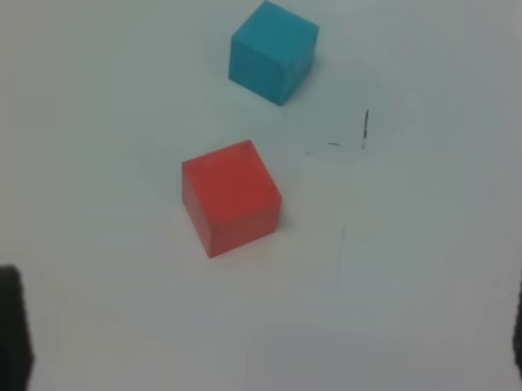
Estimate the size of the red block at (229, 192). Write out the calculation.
Actual span ≈ 5.0 cm
Opposite edges: (213, 152), (249, 241)
Span in pixels = √((249 − 213)² + (241 − 152)²) = 96 px
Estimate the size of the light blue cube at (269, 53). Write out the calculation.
Actual span ≈ 5.3 cm
Opposite edges: (252, 90), (290, 13)
Span in pixels = √((290 − 252)² + (90 − 13)²) = 86 px
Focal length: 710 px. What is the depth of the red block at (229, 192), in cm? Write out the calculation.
Depth = focal length × actual span ÷ span in pixels = 710 × 5.0 ÷ 96 = 37.0 cm
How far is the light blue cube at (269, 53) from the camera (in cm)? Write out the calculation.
Depth = focal length × actual span ÷ span in pixels = 710 × 5.3 ÷ 86 = 43.8 cm
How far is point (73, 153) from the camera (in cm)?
40.4
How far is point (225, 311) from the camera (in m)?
0.355
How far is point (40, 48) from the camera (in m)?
0.451
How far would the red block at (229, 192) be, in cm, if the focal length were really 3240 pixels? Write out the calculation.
Depth = focal length × actual span ÷ span in pixels = 3240 × 5.0 ÷ 96 = 168.8 cm
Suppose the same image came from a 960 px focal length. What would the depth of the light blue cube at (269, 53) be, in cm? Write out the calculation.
Depth = focal length × actual span ÷ span in pixels = 960 × 5.3 ÷ 86 = 59.2 cm
